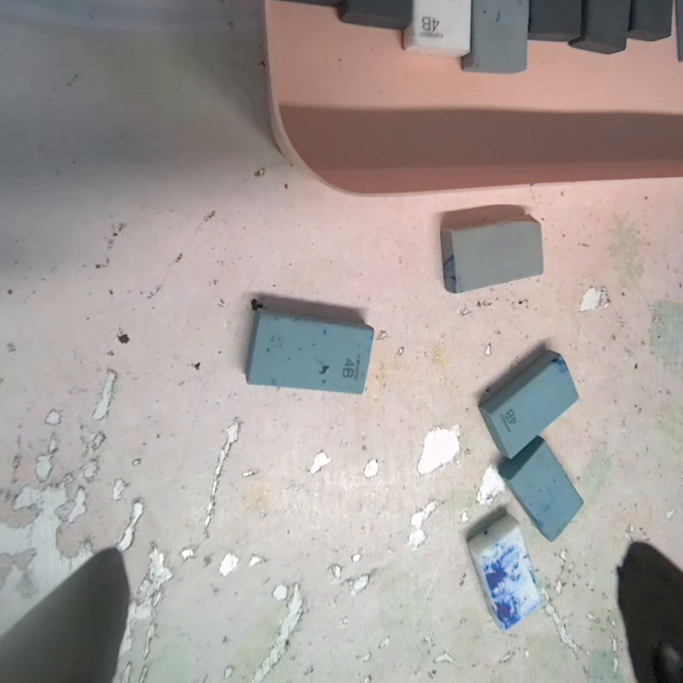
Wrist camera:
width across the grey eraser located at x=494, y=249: 2 centimetres
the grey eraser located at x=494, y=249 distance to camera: 21 centimetres
